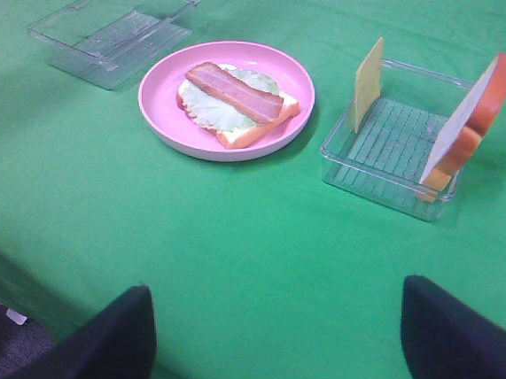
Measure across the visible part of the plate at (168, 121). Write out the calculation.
Real span ≈ 20.2 cm
Edges: (138, 100), (314, 100)
Apparent span = 314 − 138 = 176 px
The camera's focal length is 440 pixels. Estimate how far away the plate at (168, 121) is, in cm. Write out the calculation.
Distance from the camera = focal length × real span / apparent span = 440 × 20.2 / 176 = 50.5 cm
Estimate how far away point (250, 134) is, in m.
0.490
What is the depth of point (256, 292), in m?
0.384
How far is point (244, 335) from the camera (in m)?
0.359
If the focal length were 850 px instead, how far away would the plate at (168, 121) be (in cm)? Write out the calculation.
Distance from the camera = focal length × real span / apparent span = 850 × 20.2 / 176 = 97.6 cm
